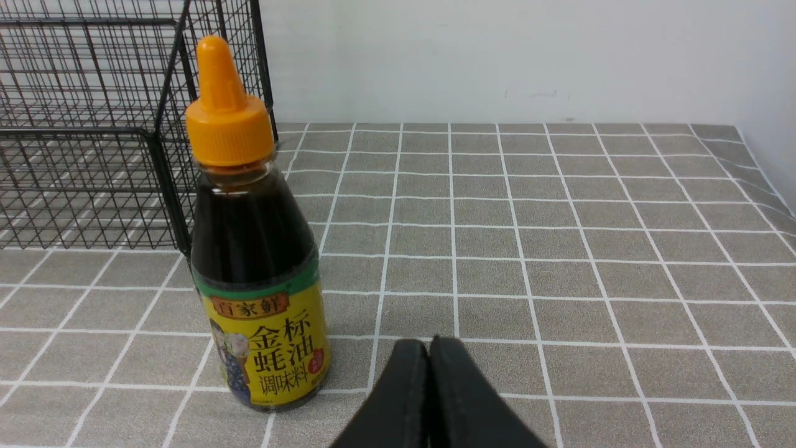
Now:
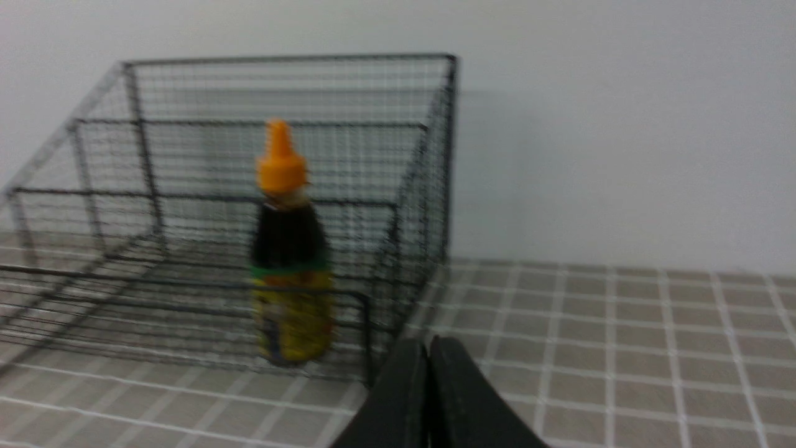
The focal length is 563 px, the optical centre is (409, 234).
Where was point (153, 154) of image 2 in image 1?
out of view
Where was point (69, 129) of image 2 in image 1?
out of view
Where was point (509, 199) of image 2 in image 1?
[336, 50]
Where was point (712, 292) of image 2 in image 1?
[543, 141]
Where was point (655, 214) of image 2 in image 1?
[488, 63]
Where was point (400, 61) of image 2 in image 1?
out of view
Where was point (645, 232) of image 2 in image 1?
[480, 84]
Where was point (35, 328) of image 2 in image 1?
out of view
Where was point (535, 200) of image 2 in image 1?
[366, 51]
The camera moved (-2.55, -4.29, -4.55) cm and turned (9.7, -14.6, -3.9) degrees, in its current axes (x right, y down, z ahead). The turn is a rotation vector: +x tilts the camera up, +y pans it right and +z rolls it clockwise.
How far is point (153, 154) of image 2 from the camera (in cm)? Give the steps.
In image 1: out of view, so can't triangulate
Depth ≈ 66.9 cm
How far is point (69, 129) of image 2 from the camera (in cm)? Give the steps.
In image 1: out of view, so can't triangulate
Depth ≈ 64.6 cm
